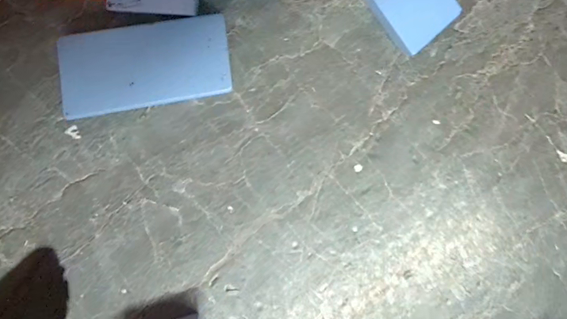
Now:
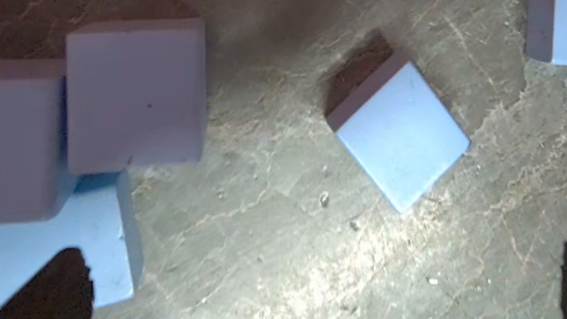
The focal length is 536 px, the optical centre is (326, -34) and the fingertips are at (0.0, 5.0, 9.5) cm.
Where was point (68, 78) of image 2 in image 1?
out of view
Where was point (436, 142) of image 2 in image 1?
[438, 6]
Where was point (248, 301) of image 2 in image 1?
[303, 120]
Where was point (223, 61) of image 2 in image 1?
out of view
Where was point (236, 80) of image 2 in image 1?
out of view
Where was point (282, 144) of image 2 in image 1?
[330, 11]
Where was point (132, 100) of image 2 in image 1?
out of view
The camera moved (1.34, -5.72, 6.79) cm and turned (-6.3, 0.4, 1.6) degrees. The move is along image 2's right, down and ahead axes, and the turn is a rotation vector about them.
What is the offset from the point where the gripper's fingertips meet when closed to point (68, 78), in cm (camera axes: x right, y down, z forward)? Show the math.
Same point in image 1: out of view, so can't triangulate
Depth ≈ 12.2 cm
Right of the camera ≈ -5.9 cm
Down from the camera ≈ 2.4 cm
From the fingertips = (right, down, depth) − fingertips = (-5.9, 2.4, 12.2) − (0.0, 5.0, 9.5) = (-5.9, -2.6, 2.7) cm
Between the fingers? no
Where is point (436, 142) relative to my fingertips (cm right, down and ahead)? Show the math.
Same point in image 1: (438, 6)
Lens distortion: small
With the camera's turn undone = (438, 6) rotated by (6.3, -0.4, -1.6) degrees = (434, -56)
Shift in y = -56 − 142 = -198 px
Pixels from centre = -56 − (-34) = -22 px
Depth = (focal length × move down − pixels from centre × move ahead) ÷ shift = (536 × (-5.72) − (-22) × 6.79) ÷ (-198) = (-3065.92 − (-149.38)) ÷ (-198) = -2916.54 ÷ (-198) = 14.7 cm
Right of the camera ≈ 3.0 cm
Down from the camera ≈ 4.5 cm
From the fingertips = (right, down, depth) − fingertips = (3.0, 4.5, 14.7) − (0.0, 5.0, 9.5) = (3.0, -0.5, 5.2) cm
Between the fingers? no
